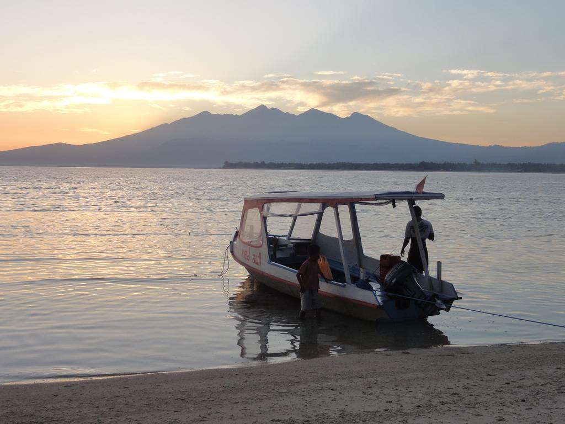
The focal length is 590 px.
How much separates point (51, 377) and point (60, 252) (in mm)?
12830

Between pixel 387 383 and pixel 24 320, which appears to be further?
pixel 24 320

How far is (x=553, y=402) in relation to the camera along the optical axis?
232 inches

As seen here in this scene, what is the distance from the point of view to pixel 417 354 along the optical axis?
8.46 meters

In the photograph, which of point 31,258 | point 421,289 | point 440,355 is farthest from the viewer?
point 31,258

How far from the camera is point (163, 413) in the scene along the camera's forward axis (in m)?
5.80

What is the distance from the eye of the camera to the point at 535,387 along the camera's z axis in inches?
255

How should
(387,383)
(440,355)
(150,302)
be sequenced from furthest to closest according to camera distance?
1. (150,302)
2. (440,355)
3. (387,383)

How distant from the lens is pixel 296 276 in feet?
38.0

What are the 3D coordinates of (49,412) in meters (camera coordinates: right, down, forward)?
(-2.36, 2.03, 5.93)

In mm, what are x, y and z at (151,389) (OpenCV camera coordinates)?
(-1501, 2032, 6723)

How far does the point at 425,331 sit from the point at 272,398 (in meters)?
4.96

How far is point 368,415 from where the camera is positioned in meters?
5.58

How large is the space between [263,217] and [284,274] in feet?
5.96

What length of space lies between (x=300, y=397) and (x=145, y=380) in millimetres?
2128

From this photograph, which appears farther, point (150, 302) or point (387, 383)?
point (150, 302)

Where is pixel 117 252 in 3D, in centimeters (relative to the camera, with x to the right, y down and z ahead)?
(-563, 138, 1998)

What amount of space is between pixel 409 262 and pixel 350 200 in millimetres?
2162

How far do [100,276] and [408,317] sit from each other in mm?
8402

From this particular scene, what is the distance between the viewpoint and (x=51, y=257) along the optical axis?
18359mm

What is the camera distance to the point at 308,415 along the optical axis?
18.5 feet

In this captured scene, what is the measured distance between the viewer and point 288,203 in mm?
13508

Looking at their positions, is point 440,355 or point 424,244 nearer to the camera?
point 440,355
